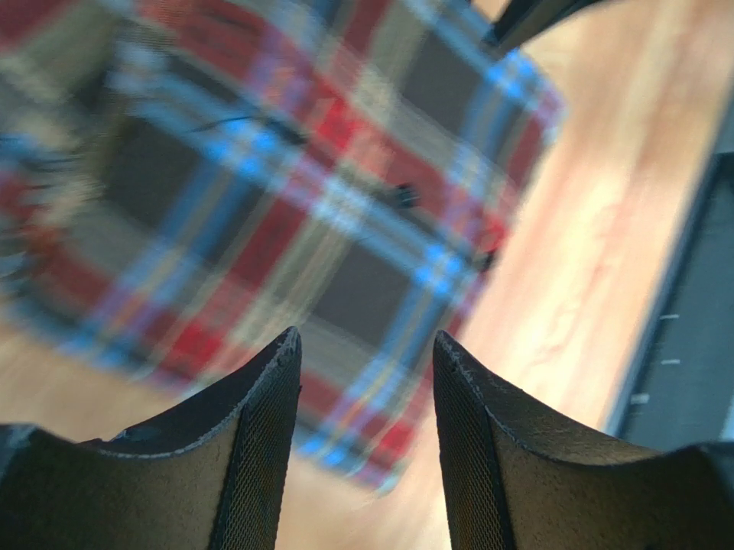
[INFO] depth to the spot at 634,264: 0.384 m
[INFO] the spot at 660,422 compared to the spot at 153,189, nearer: The spot at 153,189
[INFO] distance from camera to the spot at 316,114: 0.252 m
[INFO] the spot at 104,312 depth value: 0.224 m
